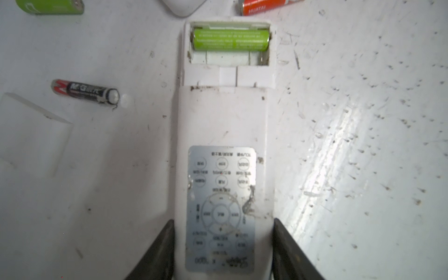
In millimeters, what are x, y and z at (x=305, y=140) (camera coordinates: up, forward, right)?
(-2, 94, 49)

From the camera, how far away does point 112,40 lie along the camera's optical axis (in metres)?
0.108

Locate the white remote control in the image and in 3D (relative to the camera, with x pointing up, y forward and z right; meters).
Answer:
(223, 116), at (0.010, 0.083, 0.000)

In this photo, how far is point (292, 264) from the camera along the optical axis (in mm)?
63

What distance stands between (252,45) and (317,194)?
9.1 cm

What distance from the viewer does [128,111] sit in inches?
4.17

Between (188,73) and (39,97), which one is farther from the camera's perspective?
(39,97)

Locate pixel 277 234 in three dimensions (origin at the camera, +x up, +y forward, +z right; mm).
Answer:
(-46, 79, 27)

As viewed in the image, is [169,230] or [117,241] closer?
[169,230]

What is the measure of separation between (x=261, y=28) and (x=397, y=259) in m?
0.146

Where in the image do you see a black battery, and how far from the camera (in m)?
(84, 92), 0.102 m

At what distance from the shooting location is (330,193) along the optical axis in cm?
9.3

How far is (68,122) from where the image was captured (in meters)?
0.110

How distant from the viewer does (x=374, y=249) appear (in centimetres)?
9.0

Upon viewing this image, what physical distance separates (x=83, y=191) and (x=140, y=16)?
0.387ft

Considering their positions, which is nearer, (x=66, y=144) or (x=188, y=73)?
(x=188, y=73)

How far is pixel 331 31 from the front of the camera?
0.094m

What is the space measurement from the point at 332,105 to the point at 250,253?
0.089 metres

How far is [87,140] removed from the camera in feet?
0.358
